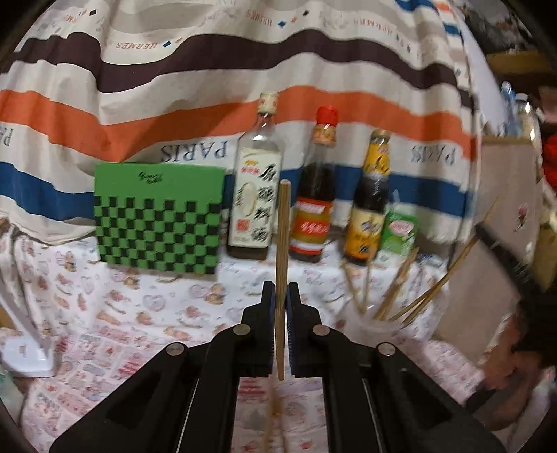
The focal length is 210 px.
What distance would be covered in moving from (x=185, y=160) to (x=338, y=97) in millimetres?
300

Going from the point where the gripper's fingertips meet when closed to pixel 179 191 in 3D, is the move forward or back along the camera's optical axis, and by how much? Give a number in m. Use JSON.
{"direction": "forward", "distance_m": 0.092}

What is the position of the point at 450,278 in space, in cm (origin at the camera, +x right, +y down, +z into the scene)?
(42.9, 11.5, 39.2)

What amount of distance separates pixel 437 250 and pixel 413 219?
0.631 ft

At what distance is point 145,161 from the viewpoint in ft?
1.009

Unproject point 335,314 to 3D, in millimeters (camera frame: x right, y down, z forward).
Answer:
(104, 148, 357)

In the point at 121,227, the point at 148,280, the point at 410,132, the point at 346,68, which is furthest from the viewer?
the point at 410,132

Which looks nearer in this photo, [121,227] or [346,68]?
[121,227]

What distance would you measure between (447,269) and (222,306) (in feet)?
1.725

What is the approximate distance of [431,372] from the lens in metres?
0.255

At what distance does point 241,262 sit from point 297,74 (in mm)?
318

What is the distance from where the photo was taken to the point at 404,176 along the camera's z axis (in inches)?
15.09

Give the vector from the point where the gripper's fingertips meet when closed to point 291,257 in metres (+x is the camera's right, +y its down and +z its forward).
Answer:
(0.024, 0.007, 0.226)

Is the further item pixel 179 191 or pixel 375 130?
pixel 375 130

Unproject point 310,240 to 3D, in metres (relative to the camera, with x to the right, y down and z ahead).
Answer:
(0.053, 0.012, 0.336)

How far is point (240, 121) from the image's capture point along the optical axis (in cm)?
34.3

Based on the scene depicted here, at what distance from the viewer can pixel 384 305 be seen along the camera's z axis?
0.331 metres

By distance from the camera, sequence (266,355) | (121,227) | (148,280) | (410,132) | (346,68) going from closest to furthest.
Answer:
(266,355) < (121,227) < (148,280) < (346,68) < (410,132)

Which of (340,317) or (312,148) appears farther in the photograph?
(340,317)

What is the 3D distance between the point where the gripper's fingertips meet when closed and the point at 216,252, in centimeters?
14.5

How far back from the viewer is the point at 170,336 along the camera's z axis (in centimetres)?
29.7

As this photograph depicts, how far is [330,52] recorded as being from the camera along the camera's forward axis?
28.7 cm

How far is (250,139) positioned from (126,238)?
0.696 feet

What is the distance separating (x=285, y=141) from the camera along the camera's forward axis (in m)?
0.315

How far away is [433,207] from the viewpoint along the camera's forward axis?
33.4 centimetres

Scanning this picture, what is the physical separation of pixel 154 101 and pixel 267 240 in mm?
276

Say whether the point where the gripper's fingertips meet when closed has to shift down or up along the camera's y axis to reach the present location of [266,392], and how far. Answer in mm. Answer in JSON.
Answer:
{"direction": "down", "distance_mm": 184}
